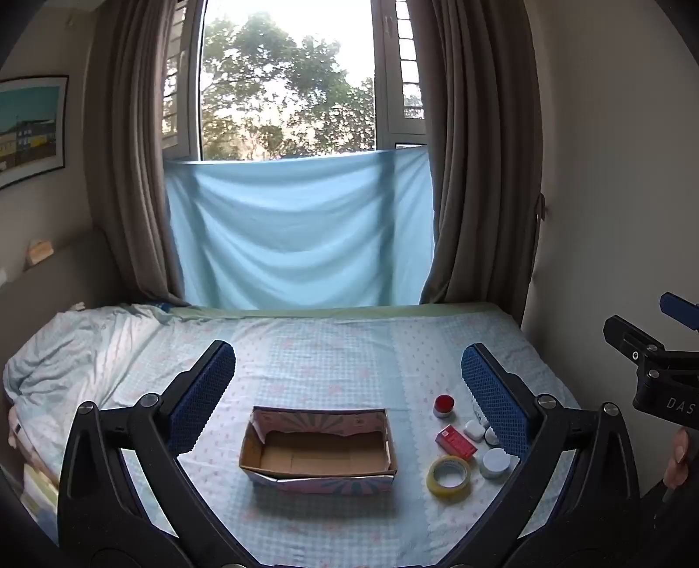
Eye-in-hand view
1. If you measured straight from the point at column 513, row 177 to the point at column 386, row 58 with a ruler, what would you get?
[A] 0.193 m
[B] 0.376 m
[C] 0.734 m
C
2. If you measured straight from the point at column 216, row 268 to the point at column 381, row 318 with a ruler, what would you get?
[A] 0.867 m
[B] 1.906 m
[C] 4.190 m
A
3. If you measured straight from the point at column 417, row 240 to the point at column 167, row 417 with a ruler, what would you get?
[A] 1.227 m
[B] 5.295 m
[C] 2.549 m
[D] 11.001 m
A
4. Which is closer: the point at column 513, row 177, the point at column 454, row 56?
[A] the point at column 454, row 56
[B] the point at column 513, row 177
A
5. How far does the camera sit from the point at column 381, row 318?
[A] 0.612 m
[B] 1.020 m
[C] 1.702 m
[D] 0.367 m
B
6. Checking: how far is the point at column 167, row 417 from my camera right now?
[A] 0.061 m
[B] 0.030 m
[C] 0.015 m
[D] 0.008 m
A
